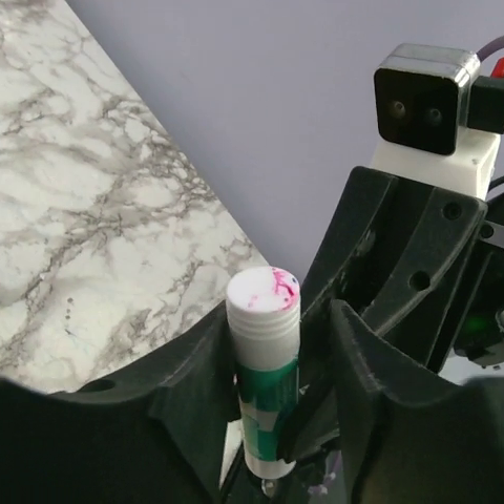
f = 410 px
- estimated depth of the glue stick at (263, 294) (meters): 0.11
